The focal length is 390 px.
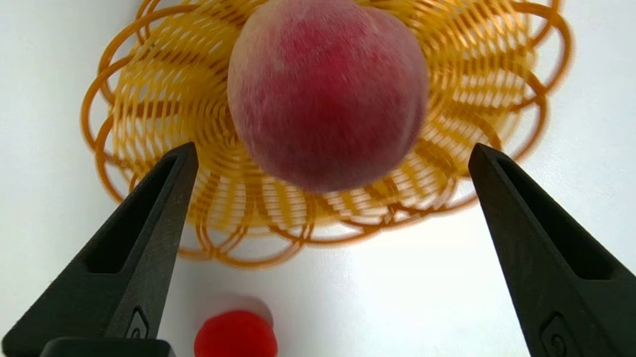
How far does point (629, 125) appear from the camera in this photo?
20.2 centimetres

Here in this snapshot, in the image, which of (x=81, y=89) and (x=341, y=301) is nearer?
(x=81, y=89)

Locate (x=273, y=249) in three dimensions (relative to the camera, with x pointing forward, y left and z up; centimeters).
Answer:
(22.5, 2.6, -4.2)

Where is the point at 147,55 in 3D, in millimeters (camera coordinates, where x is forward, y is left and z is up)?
(155, 70, 51)

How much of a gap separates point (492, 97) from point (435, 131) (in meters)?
0.03

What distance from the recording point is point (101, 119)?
0.674 feet

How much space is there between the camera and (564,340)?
7.7cm

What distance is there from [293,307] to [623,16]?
227mm

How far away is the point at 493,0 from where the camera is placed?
0.15 metres

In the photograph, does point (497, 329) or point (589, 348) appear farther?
point (497, 329)

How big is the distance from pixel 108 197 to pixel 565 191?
254mm

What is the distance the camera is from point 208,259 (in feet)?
0.74

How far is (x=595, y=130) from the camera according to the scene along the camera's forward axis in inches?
7.98

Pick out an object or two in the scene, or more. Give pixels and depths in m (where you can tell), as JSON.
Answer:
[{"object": "peach", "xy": [328, 87]}, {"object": "yellow basket", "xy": [176, 94], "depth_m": 0.167}]

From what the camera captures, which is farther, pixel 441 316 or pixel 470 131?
pixel 441 316

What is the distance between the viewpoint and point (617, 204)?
0.702ft

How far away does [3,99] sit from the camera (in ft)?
0.66

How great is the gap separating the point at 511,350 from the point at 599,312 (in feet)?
0.66
